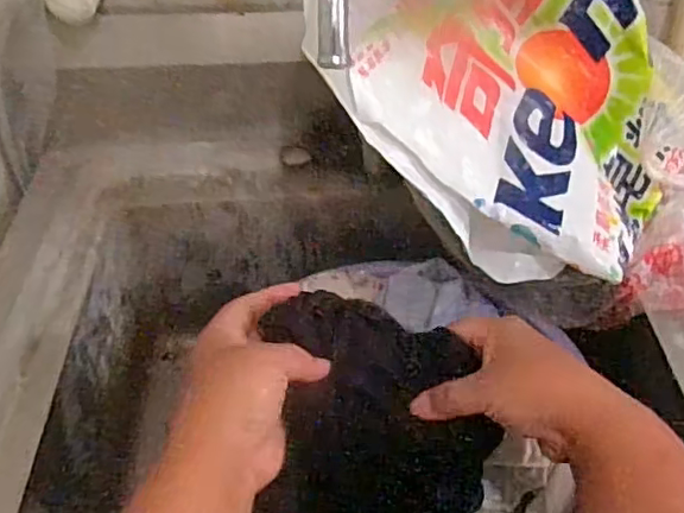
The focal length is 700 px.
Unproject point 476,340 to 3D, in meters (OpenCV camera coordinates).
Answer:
(0.089, 0.053, 0.445)

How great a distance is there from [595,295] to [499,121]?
0.168 meters

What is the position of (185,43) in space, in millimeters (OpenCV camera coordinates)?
(-140, -196, 650)

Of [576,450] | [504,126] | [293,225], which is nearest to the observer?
[576,450]

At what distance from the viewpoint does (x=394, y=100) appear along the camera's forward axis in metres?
0.517

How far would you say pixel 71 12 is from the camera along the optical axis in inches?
23.18

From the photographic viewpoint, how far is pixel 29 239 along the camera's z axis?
23.85 inches

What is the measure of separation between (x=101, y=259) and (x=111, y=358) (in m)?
0.088

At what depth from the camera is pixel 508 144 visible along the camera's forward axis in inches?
21.48

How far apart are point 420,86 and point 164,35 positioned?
0.259 meters

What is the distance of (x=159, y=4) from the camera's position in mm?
633

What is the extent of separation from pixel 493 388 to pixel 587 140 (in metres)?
0.261

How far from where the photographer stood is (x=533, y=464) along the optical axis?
51.1cm

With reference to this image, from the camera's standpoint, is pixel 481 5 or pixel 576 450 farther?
pixel 481 5

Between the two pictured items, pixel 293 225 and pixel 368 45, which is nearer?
pixel 368 45

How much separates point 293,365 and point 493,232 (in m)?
0.219

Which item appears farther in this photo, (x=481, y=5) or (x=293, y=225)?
(x=293, y=225)

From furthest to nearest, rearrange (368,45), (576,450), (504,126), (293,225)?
(293,225), (504,126), (368,45), (576,450)

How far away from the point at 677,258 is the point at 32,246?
0.526 meters

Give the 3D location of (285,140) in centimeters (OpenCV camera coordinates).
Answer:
(-5.1, -11.3, 68.0)

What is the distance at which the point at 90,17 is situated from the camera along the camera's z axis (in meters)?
0.602

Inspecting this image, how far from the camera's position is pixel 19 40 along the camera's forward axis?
636 millimetres

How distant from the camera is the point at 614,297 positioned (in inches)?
22.17
